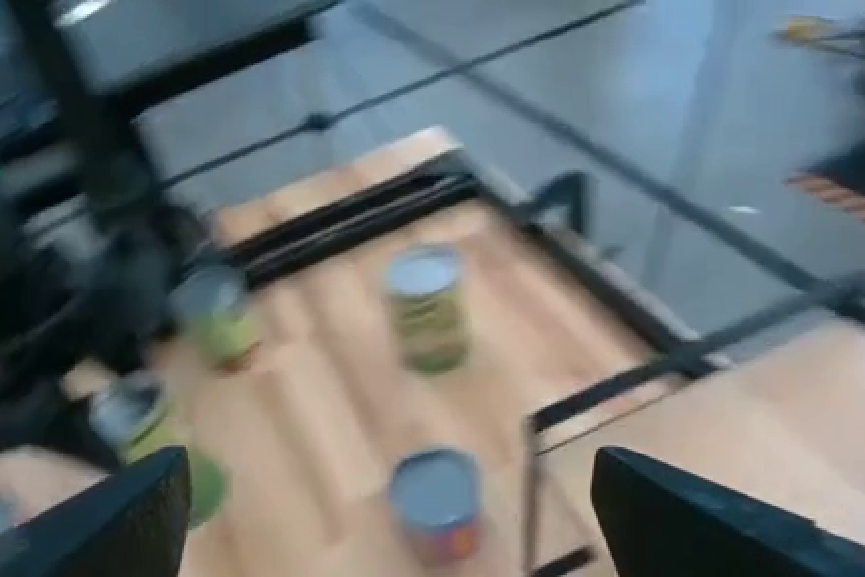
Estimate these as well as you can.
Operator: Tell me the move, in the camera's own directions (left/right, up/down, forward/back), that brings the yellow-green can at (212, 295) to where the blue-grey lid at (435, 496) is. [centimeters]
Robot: right: 18.7, then down: 15.5, then back: 16.4
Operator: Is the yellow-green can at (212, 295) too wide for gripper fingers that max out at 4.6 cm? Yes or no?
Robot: Yes
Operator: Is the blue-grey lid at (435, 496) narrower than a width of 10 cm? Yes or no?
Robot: Yes
